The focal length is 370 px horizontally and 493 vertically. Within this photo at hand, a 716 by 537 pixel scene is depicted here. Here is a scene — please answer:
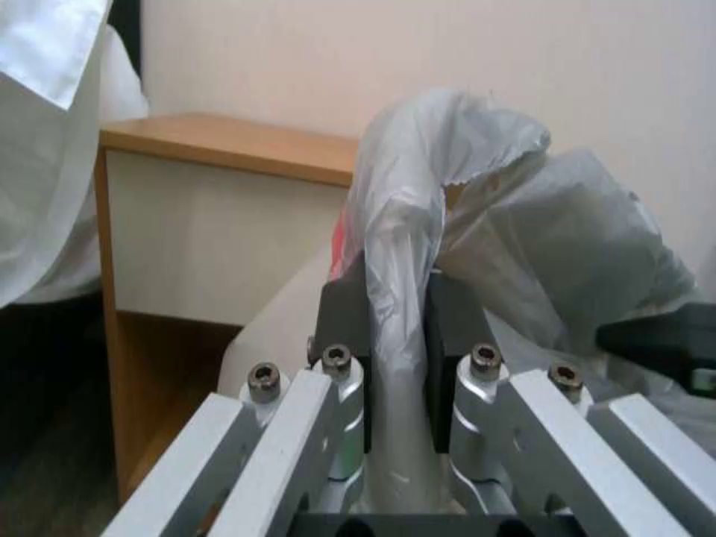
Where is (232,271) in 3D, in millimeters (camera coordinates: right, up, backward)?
(-152, -3, -434)

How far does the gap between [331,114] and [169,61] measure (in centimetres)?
30.6

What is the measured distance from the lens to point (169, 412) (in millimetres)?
622

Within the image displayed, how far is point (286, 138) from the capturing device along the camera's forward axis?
22.74 inches

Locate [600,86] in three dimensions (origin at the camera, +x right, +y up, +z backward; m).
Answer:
(0.490, 0.275, -0.734)

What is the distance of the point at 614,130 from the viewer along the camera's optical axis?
756mm

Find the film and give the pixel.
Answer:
(567, 246)

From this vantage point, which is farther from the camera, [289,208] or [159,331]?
[159,331]

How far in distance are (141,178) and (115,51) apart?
28.1 centimetres

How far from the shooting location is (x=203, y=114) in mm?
666

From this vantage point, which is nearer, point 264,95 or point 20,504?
point 20,504

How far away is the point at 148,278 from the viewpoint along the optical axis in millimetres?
431

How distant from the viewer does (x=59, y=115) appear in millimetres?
268

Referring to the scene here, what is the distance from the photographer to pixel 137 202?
0.41m

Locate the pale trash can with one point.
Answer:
(277, 336)

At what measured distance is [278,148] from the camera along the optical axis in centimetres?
45.5

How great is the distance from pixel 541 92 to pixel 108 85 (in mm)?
763

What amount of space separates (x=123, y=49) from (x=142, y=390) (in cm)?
40.9

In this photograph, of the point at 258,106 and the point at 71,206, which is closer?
the point at 71,206
